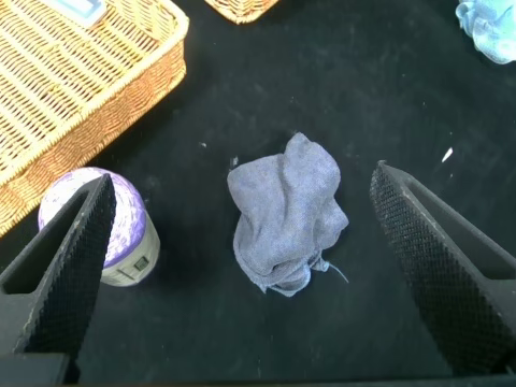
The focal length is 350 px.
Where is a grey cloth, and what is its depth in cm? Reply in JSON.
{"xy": [282, 186], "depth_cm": 28.5}
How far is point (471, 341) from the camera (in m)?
0.075
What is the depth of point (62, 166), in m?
0.302
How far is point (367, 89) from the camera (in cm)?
38.7
